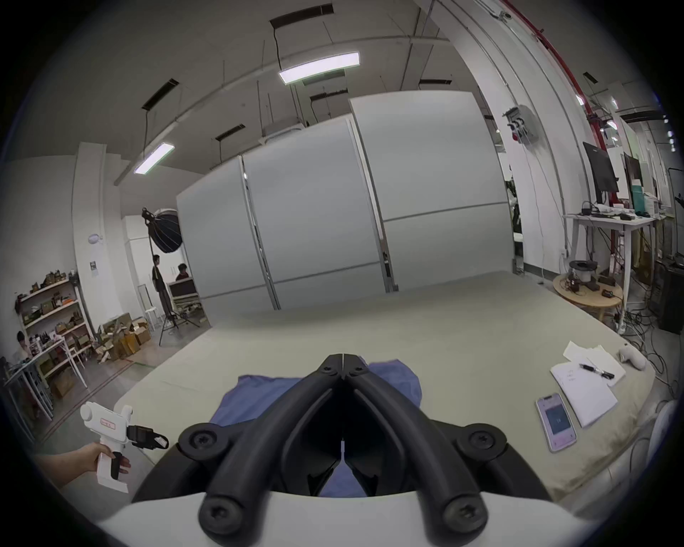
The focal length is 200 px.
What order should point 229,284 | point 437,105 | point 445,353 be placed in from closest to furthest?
point 445,353 → point 437,105 → point 229,284

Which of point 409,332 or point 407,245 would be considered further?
point 407,245

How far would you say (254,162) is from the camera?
4.911 feet

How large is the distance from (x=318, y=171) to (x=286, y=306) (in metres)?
1.173

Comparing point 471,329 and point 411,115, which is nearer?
point 471,329

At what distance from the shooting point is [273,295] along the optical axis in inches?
68.57

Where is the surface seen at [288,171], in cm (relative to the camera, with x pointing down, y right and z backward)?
(-83.5, -44.0, -148.8)

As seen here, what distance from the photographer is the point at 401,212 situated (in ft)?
4.753

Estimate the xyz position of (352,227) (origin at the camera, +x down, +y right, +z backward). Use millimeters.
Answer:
(-360, 85, -1527)

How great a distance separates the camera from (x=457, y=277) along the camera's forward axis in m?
1.499

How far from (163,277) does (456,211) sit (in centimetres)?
702.5

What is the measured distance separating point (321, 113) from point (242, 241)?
22.646ft

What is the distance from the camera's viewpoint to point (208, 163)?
21.984ft

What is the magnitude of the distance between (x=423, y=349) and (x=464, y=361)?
0.147 meters

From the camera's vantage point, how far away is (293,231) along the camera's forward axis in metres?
1.592

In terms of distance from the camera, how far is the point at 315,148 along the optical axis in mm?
1420

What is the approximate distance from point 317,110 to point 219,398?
8.030 meters

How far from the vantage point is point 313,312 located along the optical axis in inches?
45.72

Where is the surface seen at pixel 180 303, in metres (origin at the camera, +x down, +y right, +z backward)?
(0.630, -3.474, -3.427)

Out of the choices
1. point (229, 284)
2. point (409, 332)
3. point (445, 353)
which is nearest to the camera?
point (445, 353)

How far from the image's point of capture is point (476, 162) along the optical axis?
126.9 centimetres

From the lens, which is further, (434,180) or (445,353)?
(434,180)

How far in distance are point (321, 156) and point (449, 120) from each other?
1139 millimetres
